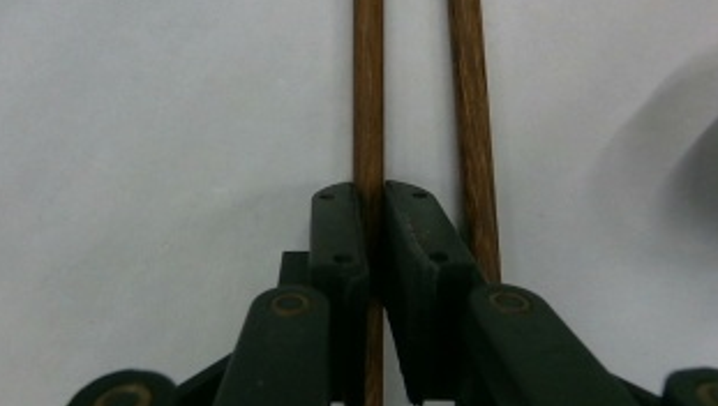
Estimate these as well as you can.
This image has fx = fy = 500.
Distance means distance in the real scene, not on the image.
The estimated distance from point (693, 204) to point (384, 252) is 7.5 cm.
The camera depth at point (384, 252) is 9.1 cm.
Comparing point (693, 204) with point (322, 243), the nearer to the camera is point (322, 243).
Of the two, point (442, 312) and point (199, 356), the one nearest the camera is point (442, 312).
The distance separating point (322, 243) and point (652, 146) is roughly 8.1 cm.
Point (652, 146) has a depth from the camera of 11.3 cm.
